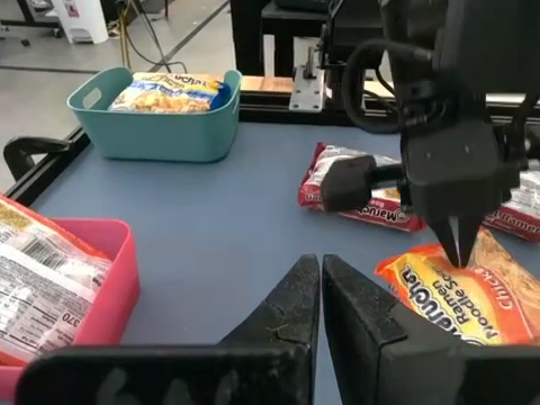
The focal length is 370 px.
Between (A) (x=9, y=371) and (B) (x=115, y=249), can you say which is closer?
(A) (x=9, y=371)

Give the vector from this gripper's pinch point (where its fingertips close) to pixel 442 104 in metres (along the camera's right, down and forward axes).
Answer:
(0.091, -0.081, 0.111)

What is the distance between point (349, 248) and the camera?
0.360 meters

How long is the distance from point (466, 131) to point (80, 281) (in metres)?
0.289

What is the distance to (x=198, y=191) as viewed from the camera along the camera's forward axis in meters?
0.435

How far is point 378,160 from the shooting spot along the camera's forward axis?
0.423m

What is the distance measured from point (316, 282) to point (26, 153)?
508 millimetres

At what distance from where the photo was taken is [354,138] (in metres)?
0.517

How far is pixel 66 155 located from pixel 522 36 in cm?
49.9

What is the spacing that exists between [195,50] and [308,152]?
318.9cm

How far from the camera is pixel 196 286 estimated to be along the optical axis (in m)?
0.332

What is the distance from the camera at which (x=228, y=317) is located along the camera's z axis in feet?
1.005

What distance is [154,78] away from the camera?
50.7 centimetres

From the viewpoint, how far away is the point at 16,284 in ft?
0.844

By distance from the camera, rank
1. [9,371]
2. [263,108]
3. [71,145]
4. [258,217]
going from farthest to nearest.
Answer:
[263,108]
[71,145]
[258,217]
[9,371]

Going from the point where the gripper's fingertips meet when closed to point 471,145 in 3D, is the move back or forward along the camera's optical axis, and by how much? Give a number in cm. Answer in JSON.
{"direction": "forward", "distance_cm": 8.8}

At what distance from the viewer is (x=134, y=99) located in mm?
461

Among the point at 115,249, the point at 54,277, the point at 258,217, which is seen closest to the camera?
the point at 54,277

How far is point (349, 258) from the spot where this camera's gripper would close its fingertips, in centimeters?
25.2

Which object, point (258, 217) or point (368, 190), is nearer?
point (368, 190)

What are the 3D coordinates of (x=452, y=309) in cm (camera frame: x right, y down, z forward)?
(13.3, 7.8, 25.8)

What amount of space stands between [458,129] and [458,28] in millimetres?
78

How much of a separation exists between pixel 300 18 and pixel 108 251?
0.709m

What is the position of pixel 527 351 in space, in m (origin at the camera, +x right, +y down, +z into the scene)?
(0.025, 0.015, 0.034)

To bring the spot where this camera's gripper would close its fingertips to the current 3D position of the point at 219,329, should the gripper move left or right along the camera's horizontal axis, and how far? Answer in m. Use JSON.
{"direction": "left", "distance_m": 0.056}

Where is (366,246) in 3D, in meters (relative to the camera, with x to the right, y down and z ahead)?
(0.096, 0.044, 0.361)

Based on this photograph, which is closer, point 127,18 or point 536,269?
point 536,269
